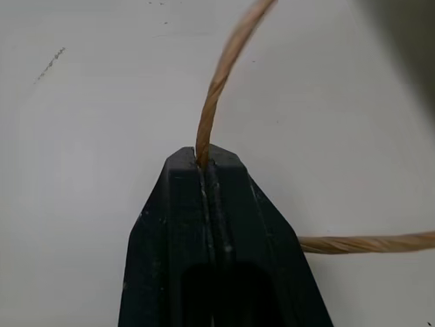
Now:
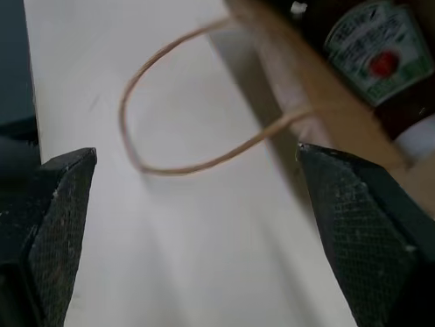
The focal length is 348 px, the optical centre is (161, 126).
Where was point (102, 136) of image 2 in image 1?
[64, 137]
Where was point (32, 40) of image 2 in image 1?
out of view
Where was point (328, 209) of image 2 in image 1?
on the gripper
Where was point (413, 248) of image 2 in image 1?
on the gripper
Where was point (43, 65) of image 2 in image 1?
out of view
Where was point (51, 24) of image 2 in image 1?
out of view
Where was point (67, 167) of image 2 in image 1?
on the gripper
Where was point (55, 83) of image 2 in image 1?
out of view
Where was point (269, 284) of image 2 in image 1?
out of view
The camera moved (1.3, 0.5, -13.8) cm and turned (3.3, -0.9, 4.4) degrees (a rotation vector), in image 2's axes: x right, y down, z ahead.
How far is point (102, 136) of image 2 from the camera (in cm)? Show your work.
Match in image 1: (64, 137)
Lens distortion: small
Corrected for the turn = (64, 137) rotated by (-3.3, 0.9, -4.4) degrees = (71, 164)
Parallax in x = 71 − 102 = -31 px
Pixels from centre = 71 − 161 = -90 px
Depth = (focal length × move right − pixels from centre × move ahead) / parallax = (348 × 1.3 − (-90) × (-13.8)) / (-31) = (452.4 − 1242) / (-31) = -789.6 / (-31) = 25.5 cm
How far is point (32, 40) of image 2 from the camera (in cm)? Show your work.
Match in image 1: out of view, so can't triangulate
Depth by eye ≈ 30.4 cm
